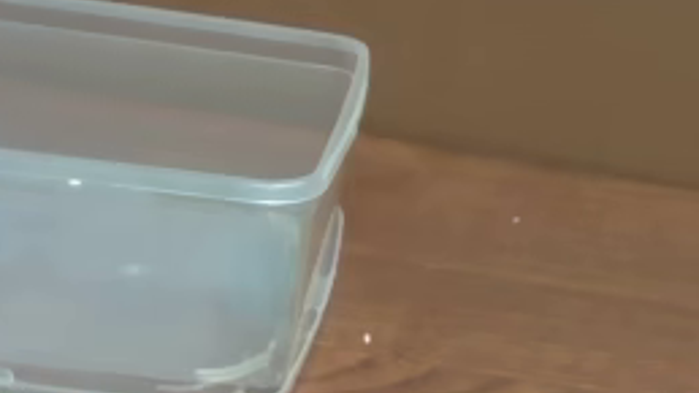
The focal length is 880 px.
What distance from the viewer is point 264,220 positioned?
31.2 cm

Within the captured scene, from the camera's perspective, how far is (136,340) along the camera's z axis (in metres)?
0.343

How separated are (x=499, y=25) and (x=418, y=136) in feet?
0.317

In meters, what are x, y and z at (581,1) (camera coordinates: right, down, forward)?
(0.149, -0.125, 0.561)

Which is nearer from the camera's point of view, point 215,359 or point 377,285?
point 215,359

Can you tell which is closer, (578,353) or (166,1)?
(578,353)

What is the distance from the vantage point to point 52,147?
50.1 centimetres

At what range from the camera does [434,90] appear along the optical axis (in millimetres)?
609

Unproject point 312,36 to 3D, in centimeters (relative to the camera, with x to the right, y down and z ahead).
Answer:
(-1.6, -7.8, 45.0)

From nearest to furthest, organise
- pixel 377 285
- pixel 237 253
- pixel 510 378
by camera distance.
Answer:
pixel 237 253, pixel 510 378, pixel 377 285

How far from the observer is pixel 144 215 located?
1.028 ft

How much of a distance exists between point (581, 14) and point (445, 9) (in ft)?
0.289

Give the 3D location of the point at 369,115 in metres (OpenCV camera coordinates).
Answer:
(0.016, -0.056, 0.625)

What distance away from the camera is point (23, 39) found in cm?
47.4

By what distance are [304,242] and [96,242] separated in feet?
0.235

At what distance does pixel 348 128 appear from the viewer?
13.86 inches

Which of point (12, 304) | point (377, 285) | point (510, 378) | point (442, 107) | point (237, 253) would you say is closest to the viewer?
point (237, 253)

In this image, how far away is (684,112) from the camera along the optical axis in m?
0.576

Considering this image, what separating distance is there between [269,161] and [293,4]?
0.544 ft

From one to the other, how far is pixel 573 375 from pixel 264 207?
0.175 m

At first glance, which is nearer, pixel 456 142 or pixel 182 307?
pixel 182 307

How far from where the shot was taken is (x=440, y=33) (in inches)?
23.23

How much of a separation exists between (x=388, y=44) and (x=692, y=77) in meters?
0.203
